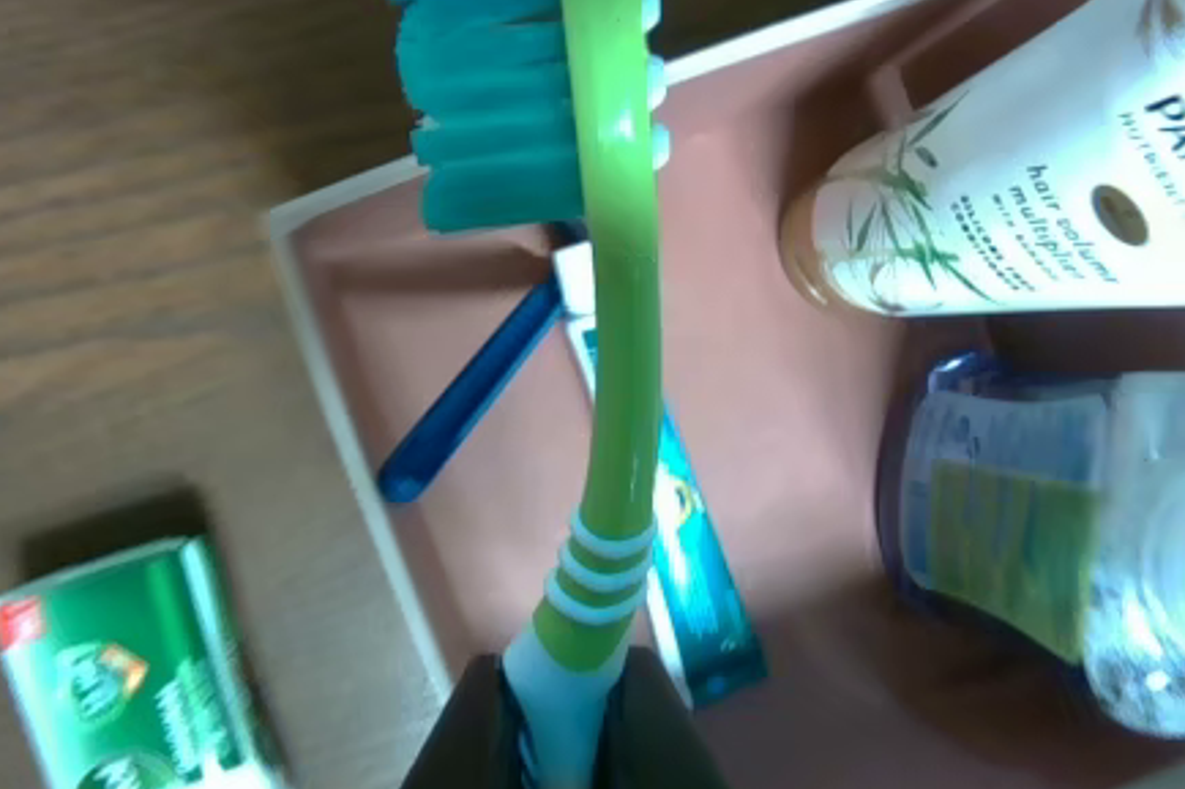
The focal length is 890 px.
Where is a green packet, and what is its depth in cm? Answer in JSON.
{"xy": [110, 632], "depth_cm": 22.9}
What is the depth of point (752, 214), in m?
0.274
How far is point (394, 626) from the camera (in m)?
0.266
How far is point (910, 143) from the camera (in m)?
0.199
